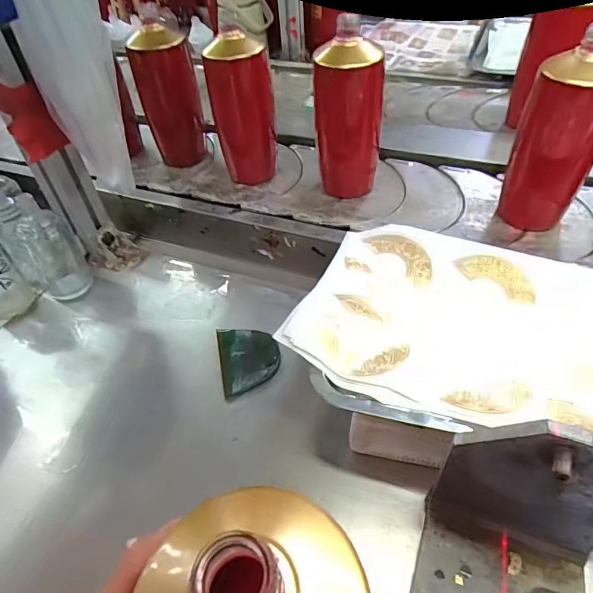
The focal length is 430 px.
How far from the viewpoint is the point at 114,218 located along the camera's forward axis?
597 mm

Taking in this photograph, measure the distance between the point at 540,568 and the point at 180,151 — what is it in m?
0.634

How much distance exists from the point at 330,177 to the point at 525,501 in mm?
425

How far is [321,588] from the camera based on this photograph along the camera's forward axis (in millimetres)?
150

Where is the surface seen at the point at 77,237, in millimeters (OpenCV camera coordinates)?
(-264, -71, 523)

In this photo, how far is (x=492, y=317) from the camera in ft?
1.278

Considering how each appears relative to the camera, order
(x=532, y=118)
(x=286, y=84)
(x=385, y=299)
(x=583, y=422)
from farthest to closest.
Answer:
(x=286, y=84)
(x=532, y=118)
(x=385, y=299)
(x=583, y=422)

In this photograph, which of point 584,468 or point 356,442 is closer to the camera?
point 584,468

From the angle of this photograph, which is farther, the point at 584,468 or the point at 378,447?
the point at 378,447

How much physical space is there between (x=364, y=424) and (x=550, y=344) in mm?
176

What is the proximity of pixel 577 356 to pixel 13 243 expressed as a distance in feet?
1.877

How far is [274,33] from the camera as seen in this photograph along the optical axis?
97.8cm

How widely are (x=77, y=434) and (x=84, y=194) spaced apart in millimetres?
373

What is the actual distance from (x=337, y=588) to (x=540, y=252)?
44.5 centimetres

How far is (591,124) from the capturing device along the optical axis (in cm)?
42.7

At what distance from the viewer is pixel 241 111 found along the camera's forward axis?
1.826 ft

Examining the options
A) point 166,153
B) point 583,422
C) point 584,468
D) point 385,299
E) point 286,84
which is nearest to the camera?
point 584,468

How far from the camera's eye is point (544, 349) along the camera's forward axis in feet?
1.188

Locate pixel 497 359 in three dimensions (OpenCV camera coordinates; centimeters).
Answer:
(16.4, 5.2, 35.4)

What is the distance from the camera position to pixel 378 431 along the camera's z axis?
0.328m

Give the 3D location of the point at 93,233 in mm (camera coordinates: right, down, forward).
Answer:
(-247, -77, 527)

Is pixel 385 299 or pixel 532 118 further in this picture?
pixel 532 118

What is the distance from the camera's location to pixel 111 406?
0.662 metres
